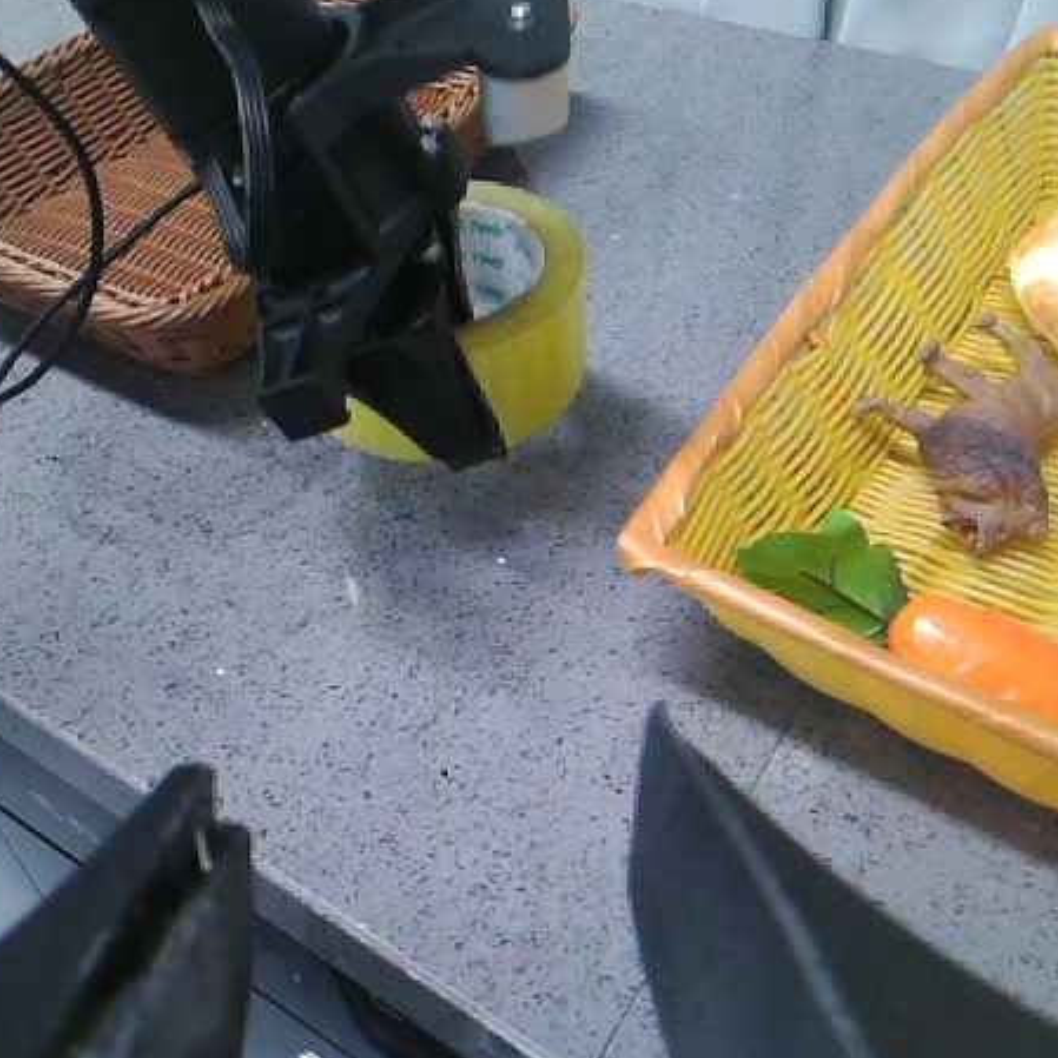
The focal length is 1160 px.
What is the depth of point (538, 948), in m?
0.338
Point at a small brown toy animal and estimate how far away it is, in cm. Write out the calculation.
Pixel: (986, 444)
Edge pixels: (926, 347), (1048, 509)
Apparent size = sqrt((1048 - 926)^2 + (509 - 347)^2) = 203 px
Real size: about 7.6 cm
Depth = focal length * real size / apparent size = 1160 * 7.6 / 203 = 43.4 cm
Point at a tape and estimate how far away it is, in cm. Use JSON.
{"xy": [519, 241], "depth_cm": 42.1}
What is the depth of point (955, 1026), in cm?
6.7
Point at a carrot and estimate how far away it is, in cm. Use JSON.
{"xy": [964, 642], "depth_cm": 34.8}
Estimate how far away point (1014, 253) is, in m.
0.495
